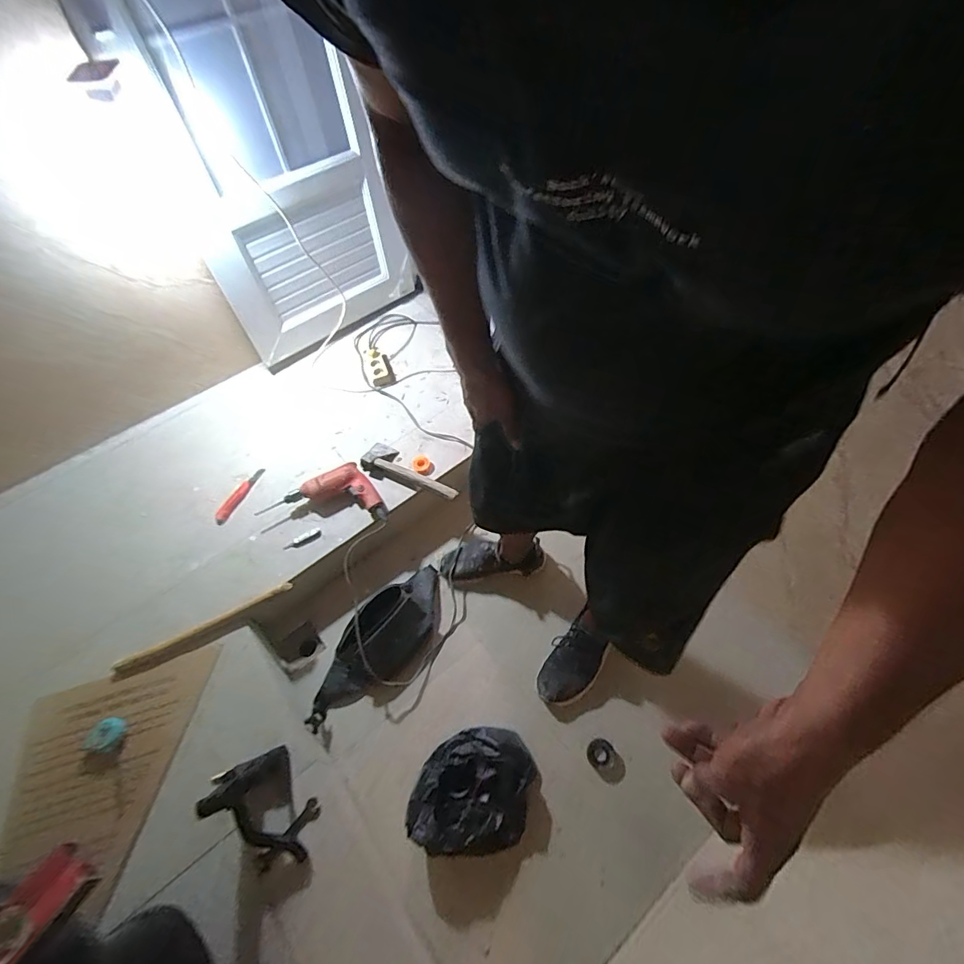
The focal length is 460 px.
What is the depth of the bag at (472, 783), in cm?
98.7
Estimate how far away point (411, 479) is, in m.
1.307
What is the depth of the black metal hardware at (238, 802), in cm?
86.4
